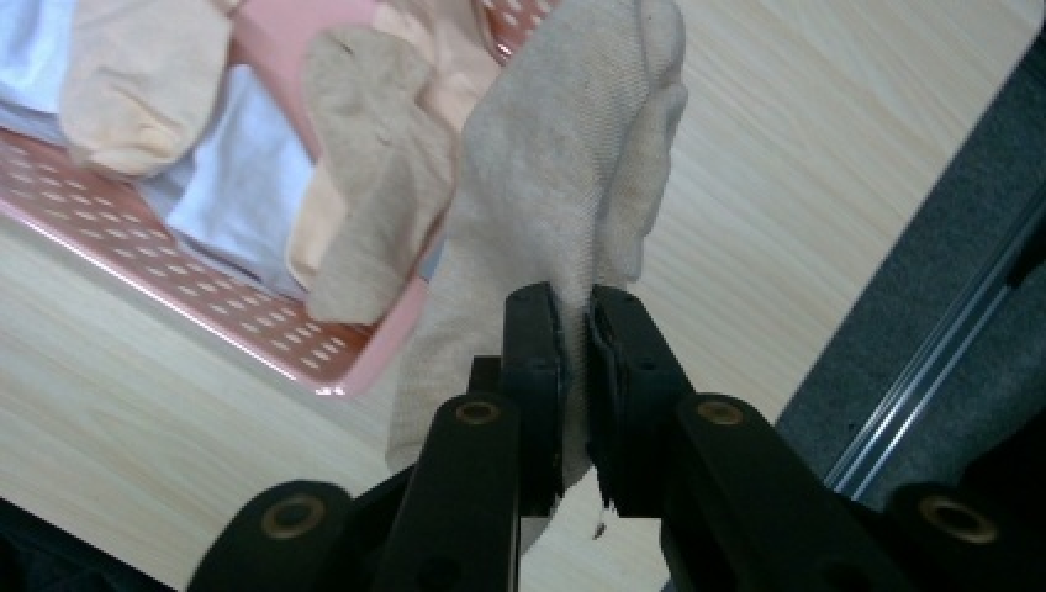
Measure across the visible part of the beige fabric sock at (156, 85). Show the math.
True span ~ 7.7 cm
Edge pixels: (68, 71), (216, 95)
Apparent span = sqrt((216 - 68)**2 + (95 - 71)**2) = 150 px
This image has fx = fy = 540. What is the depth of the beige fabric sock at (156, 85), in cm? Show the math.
Depth = focal length * true span / apparent span = 540 * 7.7 / 150 = 27.7 cm
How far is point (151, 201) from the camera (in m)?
0.282
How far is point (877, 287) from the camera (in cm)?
106.0
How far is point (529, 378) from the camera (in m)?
0.078
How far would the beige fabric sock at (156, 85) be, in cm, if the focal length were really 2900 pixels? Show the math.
Depth = focal length * true span / apparent span = 2900 * 7.7 / 150 = 148.9 cm
